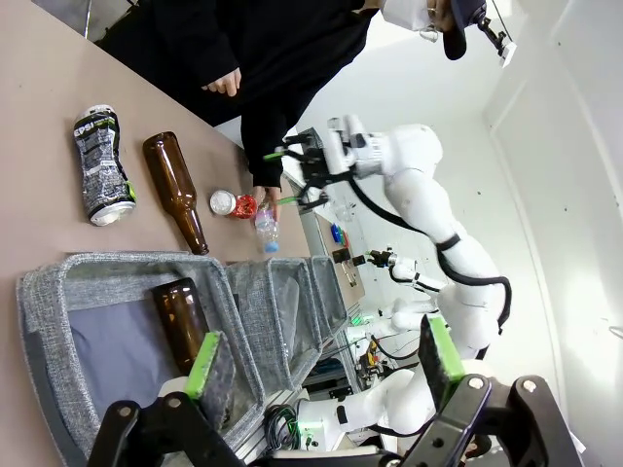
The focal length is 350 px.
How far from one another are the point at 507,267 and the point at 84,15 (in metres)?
4.028

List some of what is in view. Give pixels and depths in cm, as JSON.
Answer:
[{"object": "dark can", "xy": [100, 165], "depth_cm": 33.9}]

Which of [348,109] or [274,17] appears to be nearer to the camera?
[274,17]

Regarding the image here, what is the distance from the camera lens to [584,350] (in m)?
2.525

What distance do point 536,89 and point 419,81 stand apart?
37.26 inches

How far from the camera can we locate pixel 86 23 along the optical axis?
1149mm

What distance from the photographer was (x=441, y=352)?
0.117 meters

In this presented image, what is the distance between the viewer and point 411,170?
0.652 meters

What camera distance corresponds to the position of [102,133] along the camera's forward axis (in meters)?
0.339

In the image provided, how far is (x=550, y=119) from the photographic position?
209.4 cm

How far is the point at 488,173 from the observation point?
3359 mm

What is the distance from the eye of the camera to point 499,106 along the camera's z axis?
2.820 meters

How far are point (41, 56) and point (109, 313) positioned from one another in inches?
12.65

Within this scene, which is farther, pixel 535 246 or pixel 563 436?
pixel 535 246

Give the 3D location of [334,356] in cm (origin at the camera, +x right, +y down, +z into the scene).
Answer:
(13.8, 73.2, 211.1)

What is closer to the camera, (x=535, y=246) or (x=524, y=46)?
(x=524, y=46)

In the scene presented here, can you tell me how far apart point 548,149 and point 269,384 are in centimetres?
280.1

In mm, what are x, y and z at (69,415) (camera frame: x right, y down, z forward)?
(-188, 137, 202)
